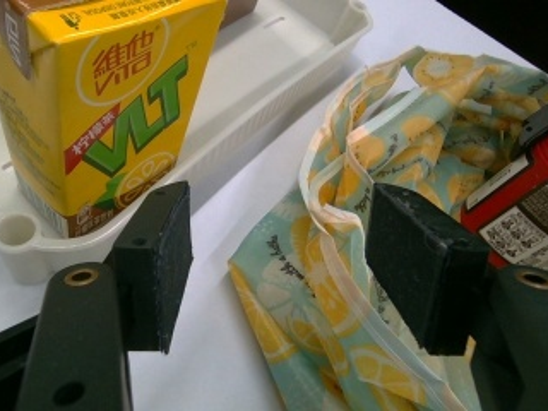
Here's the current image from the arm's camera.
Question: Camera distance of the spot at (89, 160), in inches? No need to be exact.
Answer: approximately 5 inches

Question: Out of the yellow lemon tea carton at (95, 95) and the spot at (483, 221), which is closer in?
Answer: the yellow lemon tea carton at (95, 95)

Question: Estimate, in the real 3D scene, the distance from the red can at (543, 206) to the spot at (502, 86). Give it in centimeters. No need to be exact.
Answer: approximately 10 centimeters

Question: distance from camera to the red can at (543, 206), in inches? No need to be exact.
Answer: approximately 9 inches

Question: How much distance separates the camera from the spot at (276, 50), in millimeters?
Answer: approximately 306 millimeters

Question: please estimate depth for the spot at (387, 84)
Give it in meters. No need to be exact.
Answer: approximately 0.28 meters

